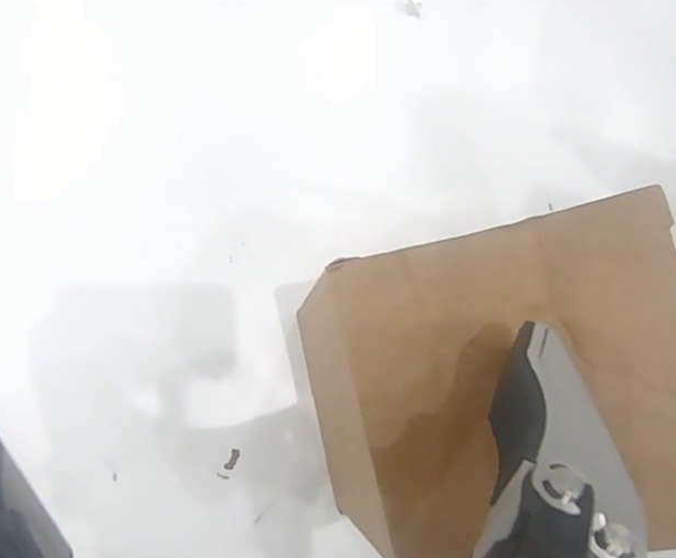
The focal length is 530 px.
distance camera to pixel column 484, row 327:
13.1 cm.
pixel column 479, row 155 camera range:
23.6 cm.
pixel column 169, row 467 distance to camera:
18.7 cm.
